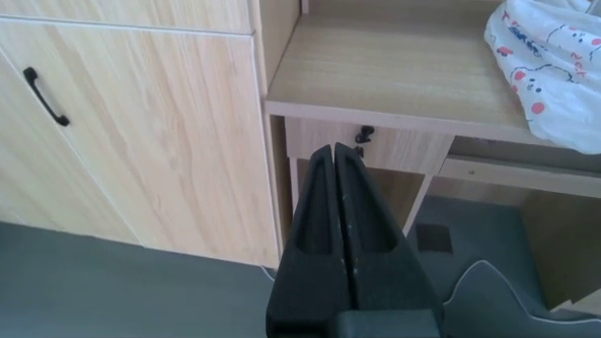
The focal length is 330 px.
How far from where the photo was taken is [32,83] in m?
0.590

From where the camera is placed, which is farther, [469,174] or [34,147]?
[34,147]

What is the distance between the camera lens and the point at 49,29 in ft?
1.721

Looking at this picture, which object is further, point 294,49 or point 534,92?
point 294,49

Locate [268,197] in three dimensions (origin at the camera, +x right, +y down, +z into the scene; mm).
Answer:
(-74, 68, 767)

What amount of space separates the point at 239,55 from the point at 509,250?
1135 mm

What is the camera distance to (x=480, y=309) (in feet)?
3.370

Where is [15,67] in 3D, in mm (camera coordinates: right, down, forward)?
(-510, -182, 589)

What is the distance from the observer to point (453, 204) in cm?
127.1

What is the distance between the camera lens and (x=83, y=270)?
1077mm

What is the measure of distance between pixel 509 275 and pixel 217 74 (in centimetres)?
111.6

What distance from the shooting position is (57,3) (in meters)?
0.491

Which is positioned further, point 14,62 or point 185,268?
point 185,268

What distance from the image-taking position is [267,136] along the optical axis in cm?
63.3

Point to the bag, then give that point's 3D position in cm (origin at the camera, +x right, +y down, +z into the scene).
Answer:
(562, 64), at (40.5, -16.1, 50.7)

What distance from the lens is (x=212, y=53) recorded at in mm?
516

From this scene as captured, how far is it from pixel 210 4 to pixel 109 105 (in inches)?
12.00

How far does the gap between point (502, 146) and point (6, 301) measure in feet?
4.669
